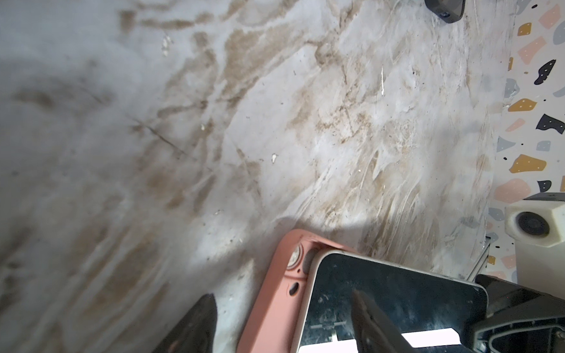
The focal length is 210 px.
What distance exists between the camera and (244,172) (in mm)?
100

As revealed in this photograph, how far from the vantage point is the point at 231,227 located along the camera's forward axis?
98 mm

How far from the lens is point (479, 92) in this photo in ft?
1.070

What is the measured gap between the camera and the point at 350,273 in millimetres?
129

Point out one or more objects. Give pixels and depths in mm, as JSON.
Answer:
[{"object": "screen", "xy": [395, 301], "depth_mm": 141}, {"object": "case wall", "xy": [272, 308], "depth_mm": 110}]

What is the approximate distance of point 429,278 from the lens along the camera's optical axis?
15.3 centimetres

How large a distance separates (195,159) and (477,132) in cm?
43.6

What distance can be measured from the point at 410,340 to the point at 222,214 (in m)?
0.154

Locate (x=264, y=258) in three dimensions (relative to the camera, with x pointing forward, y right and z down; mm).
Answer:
(112, -9, 40)

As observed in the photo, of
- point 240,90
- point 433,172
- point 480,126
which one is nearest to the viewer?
point 240,90

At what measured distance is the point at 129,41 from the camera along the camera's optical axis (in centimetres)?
7.1

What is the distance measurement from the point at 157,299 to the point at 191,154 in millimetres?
54

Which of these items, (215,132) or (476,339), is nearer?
(215,132)

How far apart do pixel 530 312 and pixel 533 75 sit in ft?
1.772

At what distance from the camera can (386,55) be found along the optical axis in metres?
0.162

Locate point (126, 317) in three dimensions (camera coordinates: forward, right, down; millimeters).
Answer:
(76, -56, 48)

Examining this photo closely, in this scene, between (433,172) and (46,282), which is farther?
(433,172)

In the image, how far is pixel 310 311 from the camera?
119 mm
